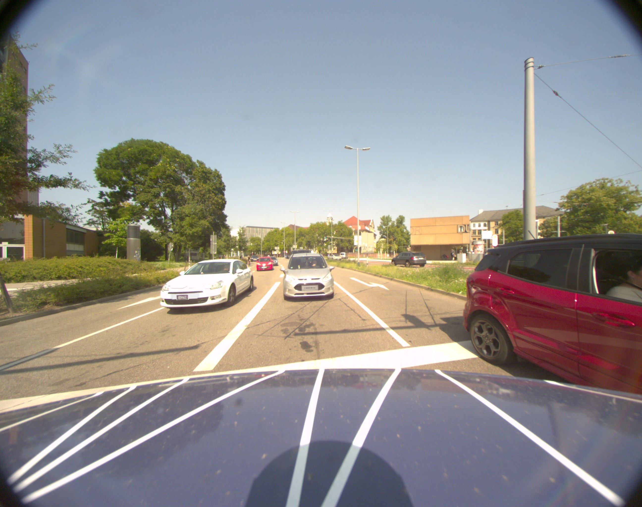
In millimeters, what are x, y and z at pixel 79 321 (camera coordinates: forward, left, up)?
(6322, 6813, -1833)

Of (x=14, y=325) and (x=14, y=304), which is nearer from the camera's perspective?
(x=14, y=325)

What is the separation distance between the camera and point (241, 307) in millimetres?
7399

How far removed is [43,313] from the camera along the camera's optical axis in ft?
22.8

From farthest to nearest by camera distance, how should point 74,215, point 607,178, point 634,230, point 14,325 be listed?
point 607,178 → point 634,230 → point 74,215 → point 14,325

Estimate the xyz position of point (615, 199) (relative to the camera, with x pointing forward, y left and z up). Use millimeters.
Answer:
(56670, -73606, 14195)

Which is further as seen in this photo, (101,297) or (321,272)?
(101,297)

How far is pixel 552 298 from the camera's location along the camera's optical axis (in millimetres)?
2540

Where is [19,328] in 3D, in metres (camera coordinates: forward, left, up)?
(5.85, 7.85, -1.87)

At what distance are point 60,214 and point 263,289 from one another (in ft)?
24.1

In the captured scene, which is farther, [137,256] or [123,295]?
[137,256]

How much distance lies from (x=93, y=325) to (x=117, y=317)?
2.09 feet

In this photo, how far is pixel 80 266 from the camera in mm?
15405

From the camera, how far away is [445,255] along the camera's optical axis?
4131cm

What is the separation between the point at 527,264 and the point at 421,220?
4035 cm

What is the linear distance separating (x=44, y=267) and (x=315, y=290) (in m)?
18.5

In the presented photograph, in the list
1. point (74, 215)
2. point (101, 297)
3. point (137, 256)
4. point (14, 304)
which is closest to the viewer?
point (14, 304)

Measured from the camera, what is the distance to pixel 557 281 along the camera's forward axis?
2.56m

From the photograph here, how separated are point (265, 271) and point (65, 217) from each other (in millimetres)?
16406

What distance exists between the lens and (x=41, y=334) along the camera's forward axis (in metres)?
5.36

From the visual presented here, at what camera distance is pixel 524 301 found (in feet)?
8.14

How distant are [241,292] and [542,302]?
7.75m

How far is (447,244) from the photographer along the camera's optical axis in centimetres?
4143
